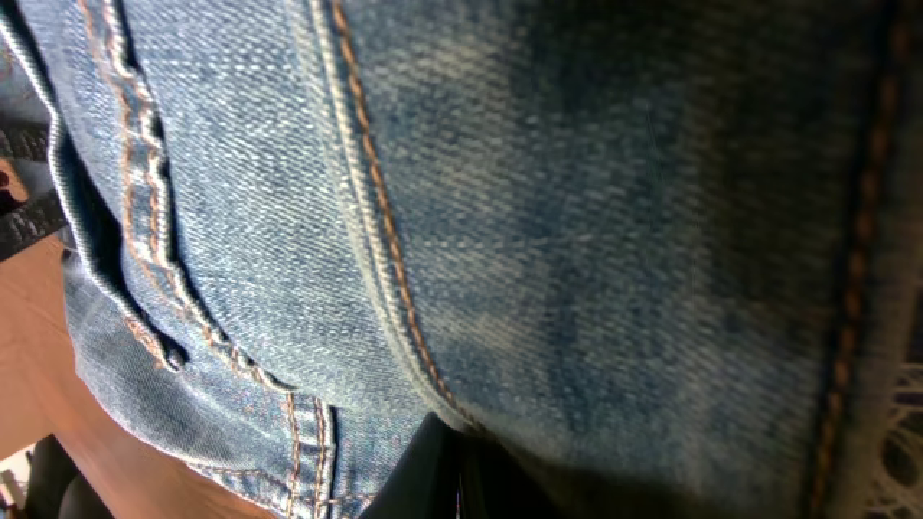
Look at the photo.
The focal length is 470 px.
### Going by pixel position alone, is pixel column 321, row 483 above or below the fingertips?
In the frame, pixel column 321, row 483 is below the fingertips.

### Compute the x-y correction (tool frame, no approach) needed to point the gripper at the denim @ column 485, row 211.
The lateral and vertical move bringing the gripper in line with the denim @ column 485, row 211 is 0.2 in to the right and 2.0 in up.

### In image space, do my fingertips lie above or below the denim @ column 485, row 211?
In the frame, the fingertips are below the denim @ column 485, row 211.

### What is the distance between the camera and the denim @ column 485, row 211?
The denim @ column 485, row 211 lies at roughly 2.5 in from the camera.

